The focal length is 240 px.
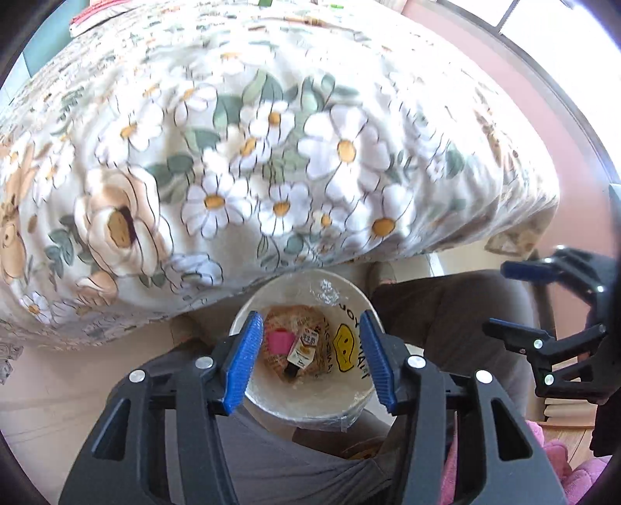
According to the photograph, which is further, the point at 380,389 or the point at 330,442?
the point at 330,442

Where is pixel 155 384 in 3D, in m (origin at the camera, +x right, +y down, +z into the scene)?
(-0.058, 0.046, 0.063)

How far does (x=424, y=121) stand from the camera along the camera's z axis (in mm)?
177

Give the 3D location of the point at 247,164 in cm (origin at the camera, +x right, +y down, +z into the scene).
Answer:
(-4.5, -6.3, 14.8)

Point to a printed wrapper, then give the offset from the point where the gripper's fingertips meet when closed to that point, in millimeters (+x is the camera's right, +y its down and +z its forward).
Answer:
(295, 315), offset (-47, 115, 486)

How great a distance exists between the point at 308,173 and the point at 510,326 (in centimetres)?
18.2

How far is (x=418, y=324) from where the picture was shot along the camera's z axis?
427 millimetres

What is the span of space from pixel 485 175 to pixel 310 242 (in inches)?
8.64

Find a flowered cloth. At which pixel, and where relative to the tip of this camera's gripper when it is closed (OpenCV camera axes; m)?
(272, 148), offset (-0.028, -0.110, 0.019)

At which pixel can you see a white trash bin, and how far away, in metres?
(311, 404), 0.358 metres

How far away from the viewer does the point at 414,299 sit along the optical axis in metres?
0.464

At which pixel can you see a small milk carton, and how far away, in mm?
[305,348], 518 mm

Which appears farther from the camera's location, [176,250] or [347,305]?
[347,305]

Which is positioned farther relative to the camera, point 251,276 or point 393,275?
point 393,275

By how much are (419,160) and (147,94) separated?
0.253 metres

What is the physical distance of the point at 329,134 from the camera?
158 millimetres

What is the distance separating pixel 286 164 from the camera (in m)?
0.155

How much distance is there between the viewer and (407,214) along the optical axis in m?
0.206

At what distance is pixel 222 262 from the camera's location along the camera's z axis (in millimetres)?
171

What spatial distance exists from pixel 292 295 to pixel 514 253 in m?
0.658

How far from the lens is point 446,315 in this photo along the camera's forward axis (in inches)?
13.92
